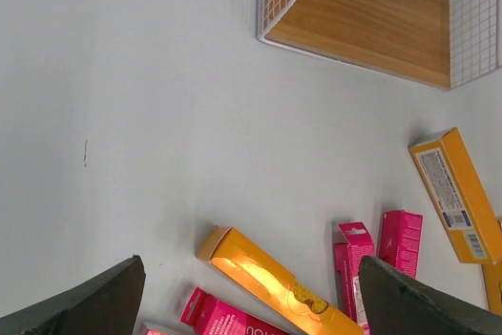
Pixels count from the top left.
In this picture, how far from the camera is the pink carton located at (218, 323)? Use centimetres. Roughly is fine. 35 centimetres
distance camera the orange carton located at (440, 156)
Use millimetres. 470 millimetres
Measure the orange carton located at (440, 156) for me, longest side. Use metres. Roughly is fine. 0.19 metres
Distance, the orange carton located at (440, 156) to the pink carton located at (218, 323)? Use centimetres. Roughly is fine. 35 centimetres
